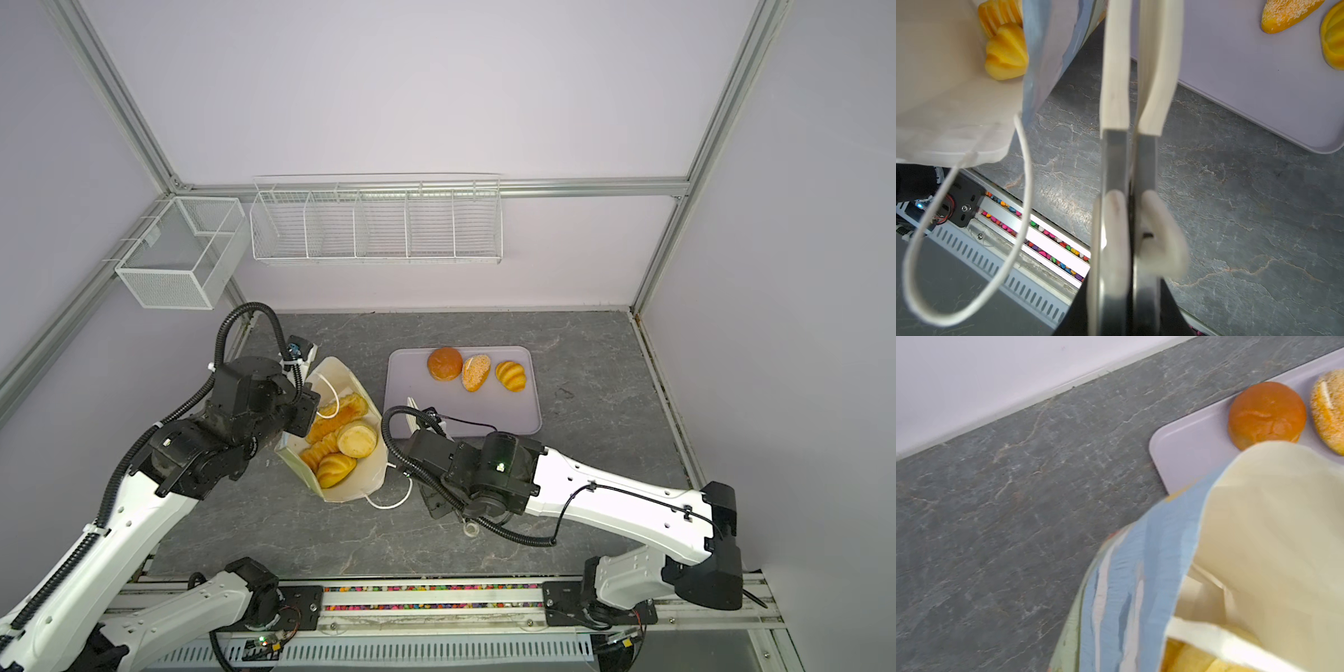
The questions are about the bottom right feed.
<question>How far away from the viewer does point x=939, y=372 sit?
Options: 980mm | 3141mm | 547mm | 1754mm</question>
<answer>547mm</answer>
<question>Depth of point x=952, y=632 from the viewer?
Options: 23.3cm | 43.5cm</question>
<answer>43.5cm</answer>
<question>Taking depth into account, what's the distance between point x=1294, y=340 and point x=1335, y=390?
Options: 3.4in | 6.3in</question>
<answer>6.3in</answer>
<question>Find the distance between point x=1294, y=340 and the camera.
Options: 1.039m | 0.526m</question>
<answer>0.526m</answer>
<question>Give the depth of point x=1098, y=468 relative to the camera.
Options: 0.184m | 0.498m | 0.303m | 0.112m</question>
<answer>0.498m</answer>
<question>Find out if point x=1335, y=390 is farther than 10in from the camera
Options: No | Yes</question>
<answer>Yes</answer>
